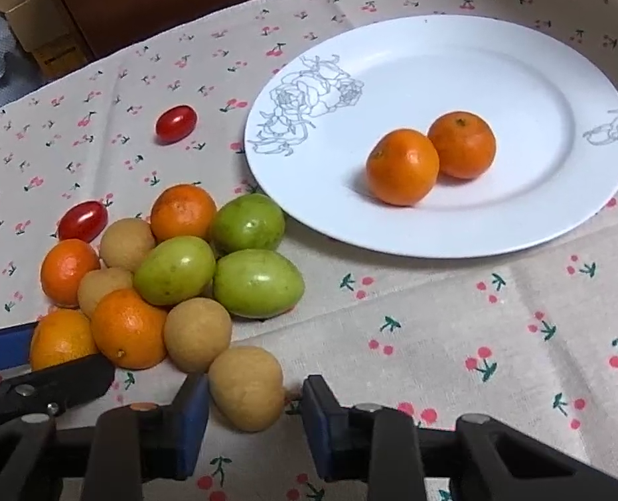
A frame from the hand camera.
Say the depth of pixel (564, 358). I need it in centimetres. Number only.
15.9

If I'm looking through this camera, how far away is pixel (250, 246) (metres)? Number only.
0.205

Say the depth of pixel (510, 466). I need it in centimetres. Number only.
7.7

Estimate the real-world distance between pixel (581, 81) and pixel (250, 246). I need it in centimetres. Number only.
20.6

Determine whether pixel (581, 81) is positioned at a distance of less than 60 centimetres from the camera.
yes

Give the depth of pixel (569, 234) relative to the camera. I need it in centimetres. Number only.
19.0

